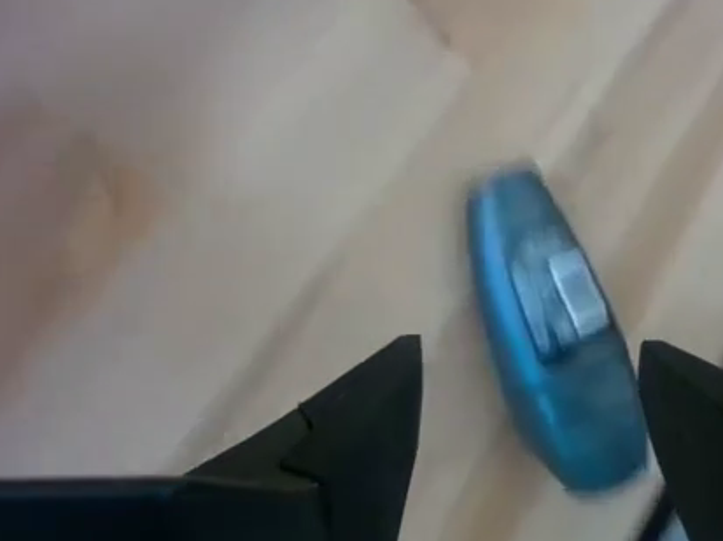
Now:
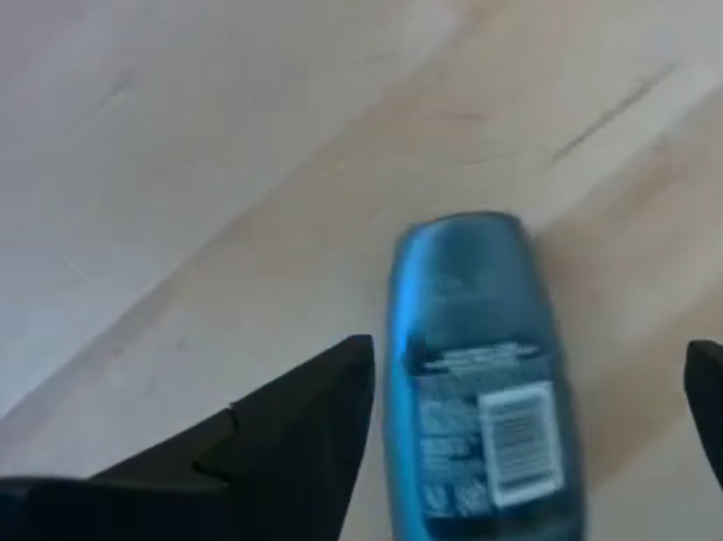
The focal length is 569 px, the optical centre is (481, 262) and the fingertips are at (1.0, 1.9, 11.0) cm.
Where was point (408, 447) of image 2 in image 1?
[512, 309]
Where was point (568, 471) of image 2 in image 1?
[607, 309]
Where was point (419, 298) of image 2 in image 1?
[498, 223]
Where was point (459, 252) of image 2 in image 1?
[512, 196]
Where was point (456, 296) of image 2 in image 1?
[516, 219]
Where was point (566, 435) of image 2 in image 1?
[597, 288]
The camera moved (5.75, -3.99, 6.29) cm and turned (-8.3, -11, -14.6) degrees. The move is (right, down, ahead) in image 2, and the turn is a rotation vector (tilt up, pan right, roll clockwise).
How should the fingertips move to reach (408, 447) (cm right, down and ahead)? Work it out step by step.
In image 1: (512, 309)
Lens distortion: small
Without the rotation = (512, 309) rotated by (8.3, 11, 14.6) degrees = (620, 248)
Disparity in x = 620 - 408 = 212 px
Pixels from centre = 620 - 481 = 139 px
Depth = (focal length · move right - pixels from centre · move ahead) / disparity = (569 · 5.75 - 139 · 6.29) / 212 = (3271.75 - 874.31) / 212 = 2397.44 / 212 = 11.3 cm
Right of the camera = (x - centre x) · depth / focal length = (408 - 481) · 11.3 / 569 = -1.4 cm
Down from the camera = (y - centre y) · depth / focal length = (447 - 262) · 11.3 / 569 = 3.7 cm
Offset = (right, down, depth) - fingertips = (-1.4, 3.7, 11.3) - (1.0, 1.9, 11.0) = (-2.4, 1.8, 0.3) cm
Would the fingertips close on that exact spot? maybe
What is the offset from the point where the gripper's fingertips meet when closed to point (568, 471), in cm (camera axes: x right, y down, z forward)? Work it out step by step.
In image 1: (607, 309)
Lens distortion: small
Without the rotation = (607, 309) rotated by (8.3, 11, 14.6) degrees = (720, 274)
Disparity in y = 274 - 471 = -197 px
Pixels from centre = 274 - 262 = 12 px
Depth = (focal length · move down - pixels from centre · move ahead) / disparity = (569 · (-3.99) - 12 · 6.29) / (-197) = (-2270.31 - 75.48) / (-197) = -2345.79 / (-197) = 11.9 cm
Right of the camera = (x - centre x) · depth / focal length = (568 - 481) · 11.9 / 569 = 1.8 cm
Down from the camera = (y - centre y) · depth / focal length = (471 - 262) · 11.9 / 569 = 4.4 cm
Offset = (right, down, depth) - fingertips = (1.8, 4.4, 11.9) - (1.0, 1.9, 11.0) = (0.8, 2.5, 0.9) cm
Would the fingertips close on that exact spot? no
